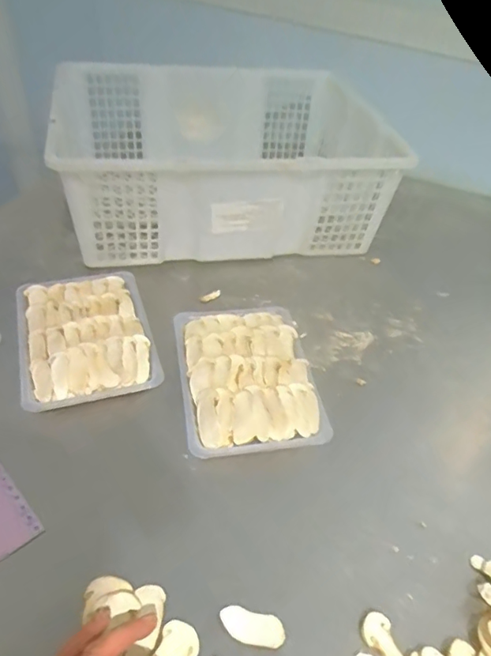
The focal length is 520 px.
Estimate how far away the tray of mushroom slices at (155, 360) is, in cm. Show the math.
Opposite edges: (17, 352), (151, 328)
Physical span ≈ 16.0 cm
Span in the image = √((151 - 17)² + (352 - 328)²) = 136 px
Depth = focal length × physical span / span in the image = 520 × 16.0 / 136 = 61.2 cm
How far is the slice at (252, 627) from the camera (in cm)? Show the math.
Opposite edges: (220, 619), (285, 637)
Physical span ≈ 5.4 cm
Span in the image = √((285 - 220)² + (637 - 619)²) = 67 px
Depth = focal length × physical span / span in the image = 520 × 5.4 / 67 = 41.9 cm
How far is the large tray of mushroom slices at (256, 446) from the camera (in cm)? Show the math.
Opposite edges: (242, 310), (259, 453)
Physical span ≈ 16.3 cm
Span in the image = √((259 - 242)² + (453 - 310)²) = 144 px
Depth = focal length × physical span / span in the image = 520 × 16.3 / 144 = 58.9 cm
